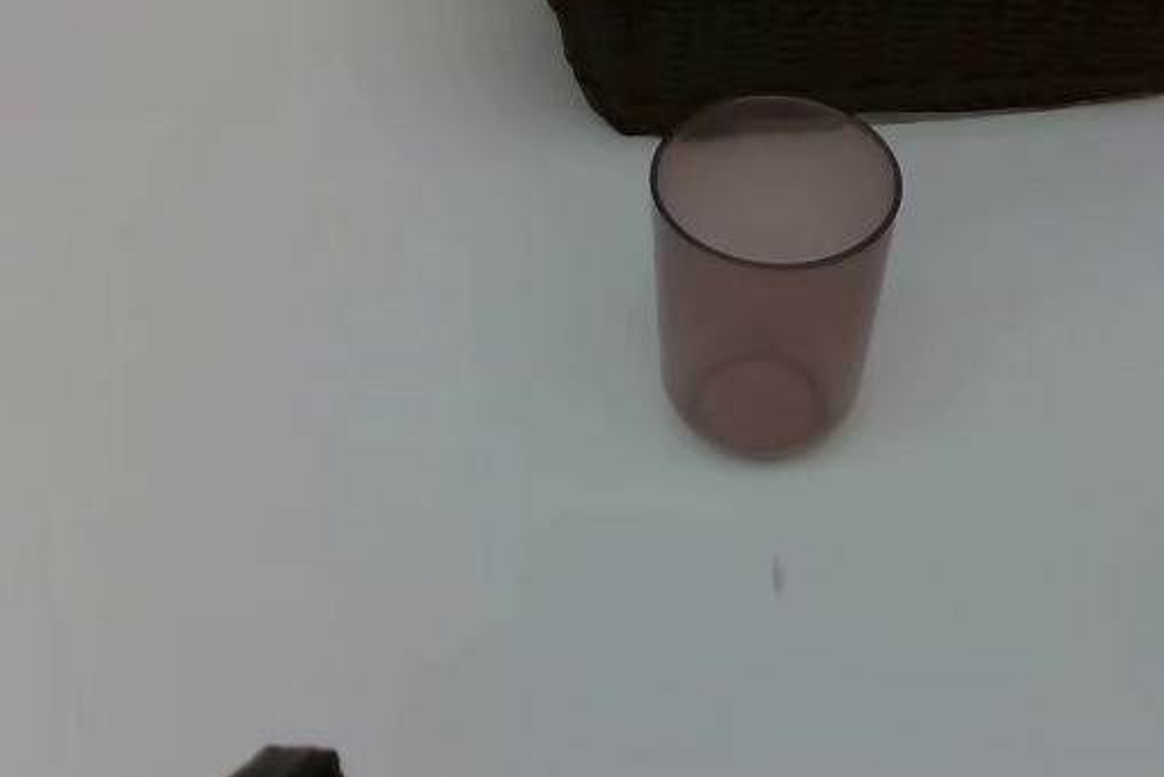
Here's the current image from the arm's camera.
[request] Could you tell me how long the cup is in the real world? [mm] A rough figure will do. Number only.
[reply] 106
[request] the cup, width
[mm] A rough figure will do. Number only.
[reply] 62
